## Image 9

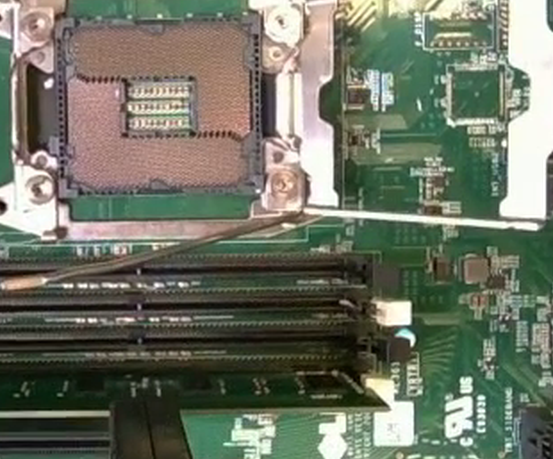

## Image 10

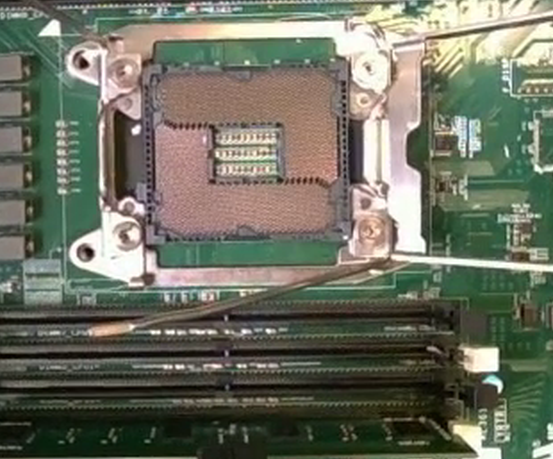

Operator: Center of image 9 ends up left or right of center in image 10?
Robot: right
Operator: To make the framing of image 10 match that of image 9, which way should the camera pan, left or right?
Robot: right
